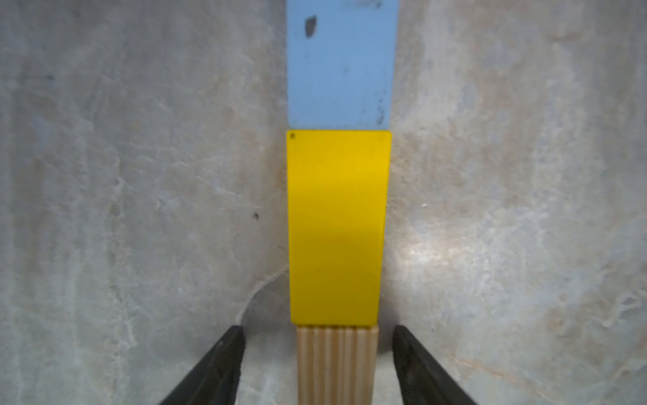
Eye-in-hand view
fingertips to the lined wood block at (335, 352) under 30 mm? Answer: Yes
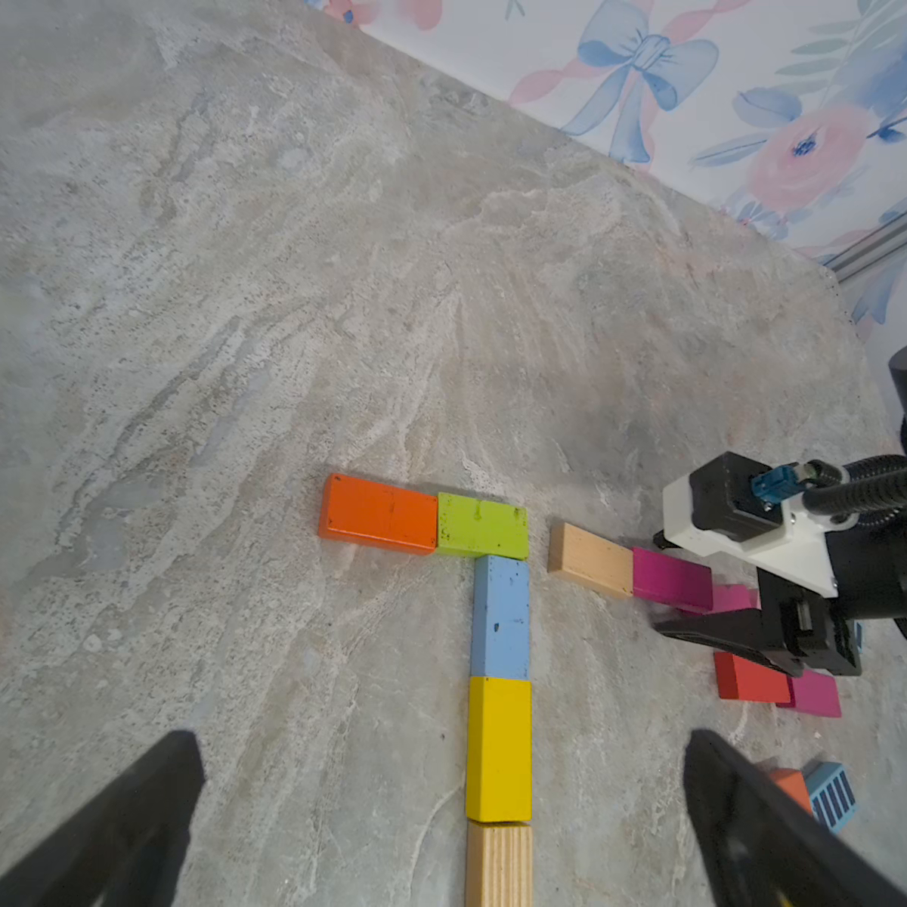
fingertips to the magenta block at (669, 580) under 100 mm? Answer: No
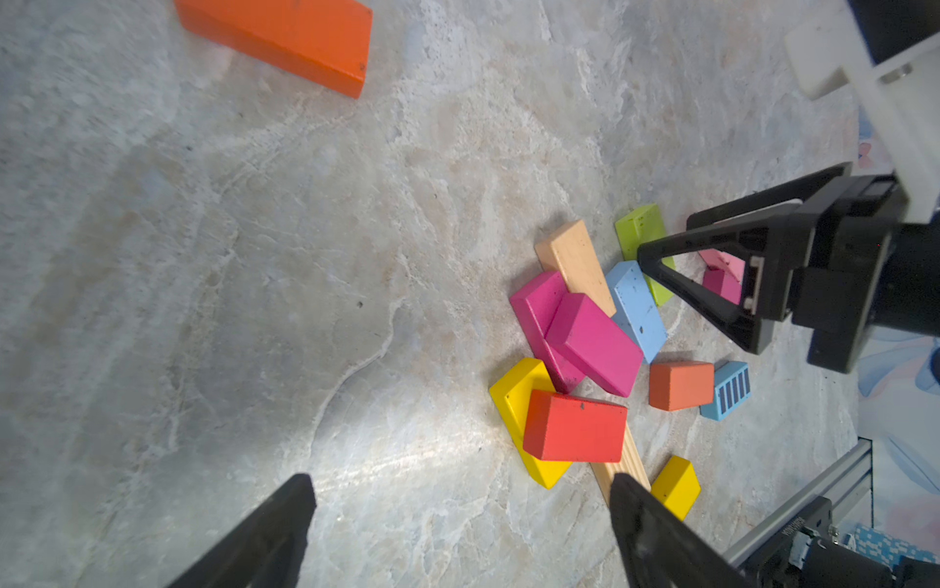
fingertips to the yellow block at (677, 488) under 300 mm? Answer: Yes
